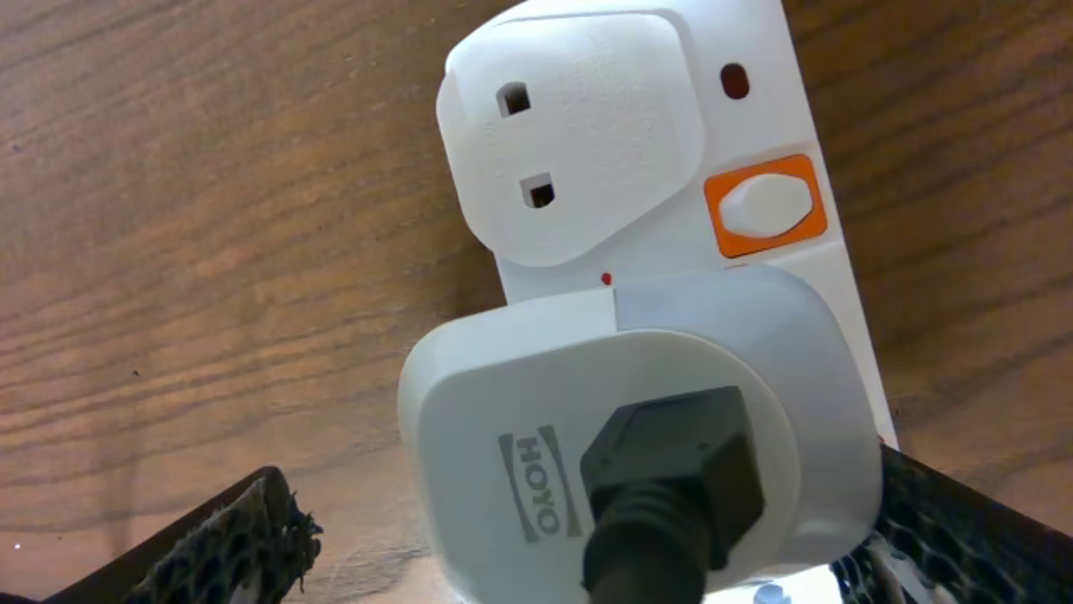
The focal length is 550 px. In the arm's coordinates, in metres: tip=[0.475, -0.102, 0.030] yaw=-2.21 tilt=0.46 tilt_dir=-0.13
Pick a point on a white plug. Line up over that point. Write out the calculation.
White plug: pixel (570, 386)
Spot straight below the gripper: (530, 498)
Offset right in the picture ≈ 0.010 m
Offset up in the picture ≈ 0.024 m
Picture right, in the arm's axes = (cos(yaw), sin(yaw)) = (cos(-2.21), sin(-2.21)) = (-0.597, -0.803)
Picture up, in the arm's axes = (-sin(yaw), cos(yaw)) = (0.803, -0.597)
Move = offset right · picture right + offset up · picture up = 0.010 · (-0.597, -0.803) + 0.024 · (0.803, -0.597) = (0.013, -0.022) m
Goal = tip + move = (0.475, -0.102) + (0.013, -0.022) = (0.488, -0.124) m
Length of the move = √(0.013² + (-0.022)²) = 0.026 m
Lined up before moving (within 0.02 m)? 0.026 ≥ 0.02, so no
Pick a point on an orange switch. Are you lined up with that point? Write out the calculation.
Orange switch: pixel (767, 207)
Spot straight below the gripper: (530, 498)
Offset right in the picture ≈ 0.041 m
Offset up in the picture ≈ 0.052 m
Picture right, in the arm's axes = (cos(yaw), sin(yaw)) = (cos(-2.21), sin(-2.21)) = (-0.597, -0.803)
Picture up, in the arm's axes = (-sin(yaw), cos(yaw)) = (0.803, -0.597)
Move = offset right · picture right + offset up · picture up = 0.041 · (-0.597, -0.803) + 0.052 · (0.803, -0.597) = (0.017, -0.064) m
Goal = tip + move = (0.475, -0.102) + (0.017, -0.064) = (0.492, -0.166) m
Length of the move = √(0.017² + (-0.064)²) = 0.066 m
Lined up (within 0.02 m)? 0.066 ≥ 0.02, so no
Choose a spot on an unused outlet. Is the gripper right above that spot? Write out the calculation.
Unused outlet: pixel (570, 135)
Spot straight below the gripper: (530, 498)
Offset right in the picture ≈ 0.005 m
Offset up in the picture ≈ 0.066 m
Picture right, in the arm's axes = (cos(yaw), sin(yaw)) = (cos(-2.21), sin(-2.21)) = (-0.597, -0.803)
Picture up, in the arm's axes = (-sin(yaw), cos(yaw)) = (0.803, -0.597)
Move = offset right · picture right + offset up · picture up = 0.005 · (-0.597, -0.803) + 0.066 · (0.803, -0.597) = (0.050, -0.043) m
Goal = tip + move = (0.475, -0.102) + (0.050, -0.043) = (0.525, -0.145) m
Length of the move = √(0.050² + (-0.043)²) = 0.066 m
Lined up (within 0.02 m)? 0.066 ≥ 0.02, so no
